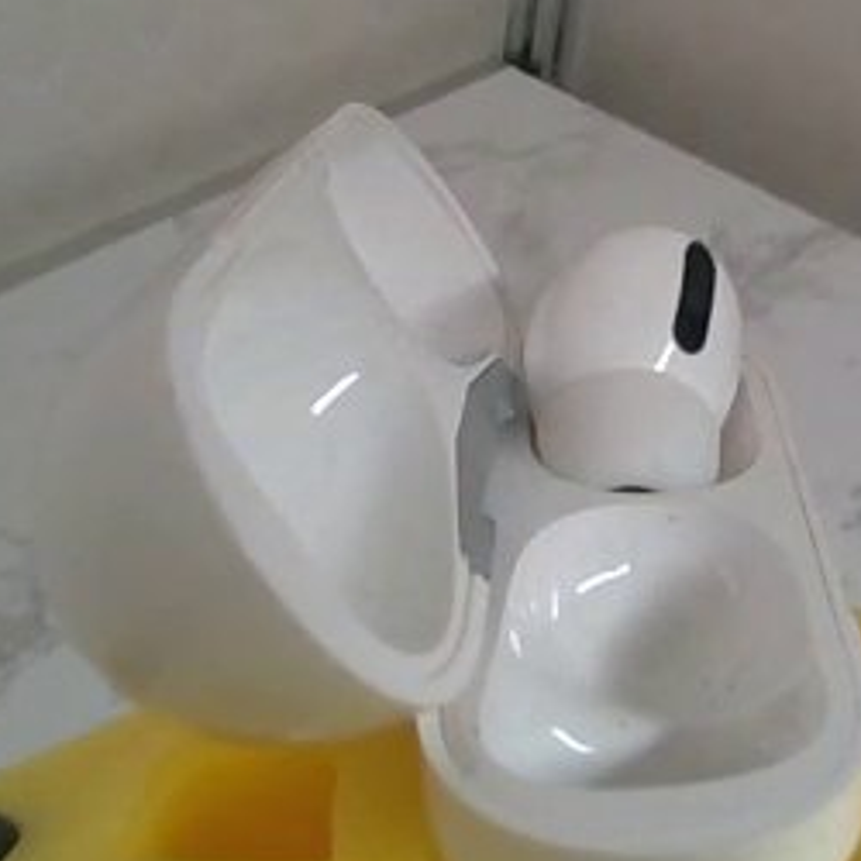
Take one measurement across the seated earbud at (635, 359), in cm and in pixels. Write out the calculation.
Physical span ≈ 1.5 cm
Opposite edges: (521, 359), (742, 359)
Span in the image = 742 - 521 = 221 px
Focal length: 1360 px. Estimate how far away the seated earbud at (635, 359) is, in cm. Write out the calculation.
Distance from the camera = focal length * physical span / span in the image = 1360 * 1.5 / 221 = 9.2 cm
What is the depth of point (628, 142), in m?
0.78
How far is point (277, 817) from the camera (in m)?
0.07
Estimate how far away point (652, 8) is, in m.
0.83
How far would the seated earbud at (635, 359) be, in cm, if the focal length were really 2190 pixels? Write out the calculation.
Distance from the camera = focal length * physical span / span in the image = 2190 * 1.5 / 221 = 14.9 cm
